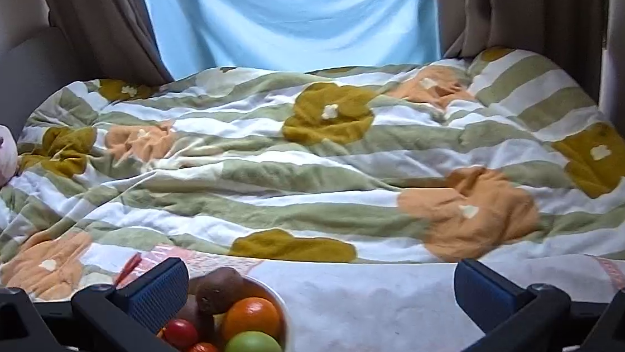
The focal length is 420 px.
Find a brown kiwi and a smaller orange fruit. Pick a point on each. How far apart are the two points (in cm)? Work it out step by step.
Brown kiwi: at (220, 287), depth ≈ 41.6 cm
Smaller orange fruit: at (248, 314), depth ≈ 39.1 cm
Gap in the image plane ≈ 3.9 cm
Depth gap = 41.6 - 39.1 = 2.5 cm
Straight-line distance = √(gap in the image plane² + depth gap²) = √(3.9² + 2.5²) = 4.6 cm
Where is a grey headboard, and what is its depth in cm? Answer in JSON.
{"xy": [9, 88], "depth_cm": 117.8}
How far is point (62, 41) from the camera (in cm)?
146.5
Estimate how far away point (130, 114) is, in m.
1.310
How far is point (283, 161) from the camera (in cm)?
98.7
